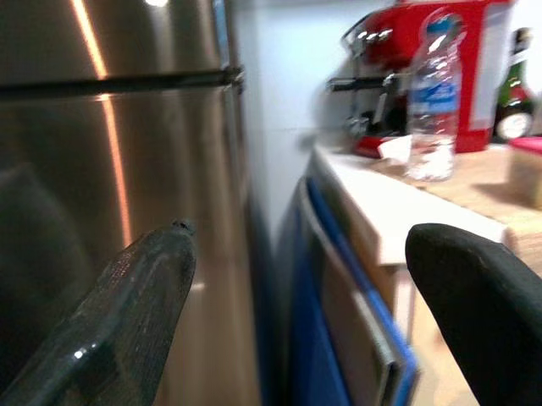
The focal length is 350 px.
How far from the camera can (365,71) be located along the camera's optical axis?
2.489ft

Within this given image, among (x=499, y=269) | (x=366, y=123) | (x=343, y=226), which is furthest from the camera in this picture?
(x=366, y=123)

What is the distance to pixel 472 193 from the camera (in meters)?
0.443

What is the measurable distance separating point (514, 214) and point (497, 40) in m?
0.415

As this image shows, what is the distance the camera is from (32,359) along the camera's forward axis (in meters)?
0.053

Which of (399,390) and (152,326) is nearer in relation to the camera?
(152,326)

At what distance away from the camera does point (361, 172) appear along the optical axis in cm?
58.1

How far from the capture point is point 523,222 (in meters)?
0.348

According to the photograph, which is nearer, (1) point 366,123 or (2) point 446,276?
(2) point 446,276

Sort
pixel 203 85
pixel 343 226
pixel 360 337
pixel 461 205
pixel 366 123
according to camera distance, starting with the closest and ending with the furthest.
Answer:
pixel 203 85, pixel 360 337, pixel 461 205, pixel 343 226, pixel 366 123

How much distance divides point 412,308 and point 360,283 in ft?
0.209

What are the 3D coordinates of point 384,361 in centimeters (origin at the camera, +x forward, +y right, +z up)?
(29.3, 9.5, -13.5)

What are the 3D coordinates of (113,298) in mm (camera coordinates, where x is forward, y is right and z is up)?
(61, -29, -17)

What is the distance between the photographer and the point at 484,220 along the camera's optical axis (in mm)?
360

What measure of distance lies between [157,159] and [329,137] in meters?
0.660

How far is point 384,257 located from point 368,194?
0.445 feet

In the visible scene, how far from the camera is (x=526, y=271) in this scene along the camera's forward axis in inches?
2.61

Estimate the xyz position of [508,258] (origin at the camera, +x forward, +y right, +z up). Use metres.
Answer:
(0.070, 0.049, -0.011)

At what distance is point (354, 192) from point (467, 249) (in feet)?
1.317

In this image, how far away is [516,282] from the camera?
0.064 m

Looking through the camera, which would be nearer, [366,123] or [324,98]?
[366,123]

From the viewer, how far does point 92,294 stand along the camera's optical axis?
0.204ft
